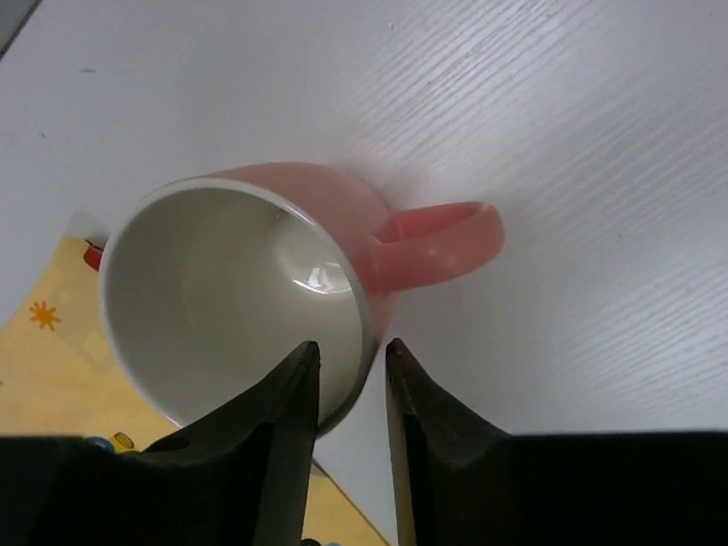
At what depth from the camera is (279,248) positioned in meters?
0.22

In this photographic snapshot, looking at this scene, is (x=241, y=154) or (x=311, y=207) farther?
(x=241, y=154)

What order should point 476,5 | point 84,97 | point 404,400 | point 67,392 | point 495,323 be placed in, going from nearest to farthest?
point 404,400 → point 476,5 → point 495,323 → point 84,97 → point 67,392

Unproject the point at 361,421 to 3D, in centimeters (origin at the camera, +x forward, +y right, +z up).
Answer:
(25.6, -0.1, -7.8)

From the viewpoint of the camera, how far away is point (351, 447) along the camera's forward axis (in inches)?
10.32

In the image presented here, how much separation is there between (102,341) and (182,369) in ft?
0.49

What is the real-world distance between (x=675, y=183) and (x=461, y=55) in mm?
100

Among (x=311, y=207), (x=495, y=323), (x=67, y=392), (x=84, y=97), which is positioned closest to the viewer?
(x=311, y=207)

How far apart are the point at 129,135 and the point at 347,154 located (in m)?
0.11

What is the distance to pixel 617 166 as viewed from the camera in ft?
0.65

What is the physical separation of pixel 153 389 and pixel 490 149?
15.9cm

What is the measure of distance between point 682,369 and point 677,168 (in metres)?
0.09

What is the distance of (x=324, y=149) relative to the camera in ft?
0.73

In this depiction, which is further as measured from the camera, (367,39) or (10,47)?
(10,47)

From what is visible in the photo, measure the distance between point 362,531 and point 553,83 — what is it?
0.25m

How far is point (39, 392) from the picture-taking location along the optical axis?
0.31 m

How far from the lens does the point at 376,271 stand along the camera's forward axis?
14.3cm

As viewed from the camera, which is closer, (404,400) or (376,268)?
(404,400)

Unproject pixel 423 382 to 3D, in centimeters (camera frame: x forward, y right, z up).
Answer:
(10.4, 1.3, -2.3)

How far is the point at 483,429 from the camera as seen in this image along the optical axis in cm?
7.9

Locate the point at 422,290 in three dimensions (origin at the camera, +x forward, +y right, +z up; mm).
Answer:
(230, 27, -9)

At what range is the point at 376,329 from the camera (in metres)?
0.14

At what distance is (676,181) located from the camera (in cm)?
19.4
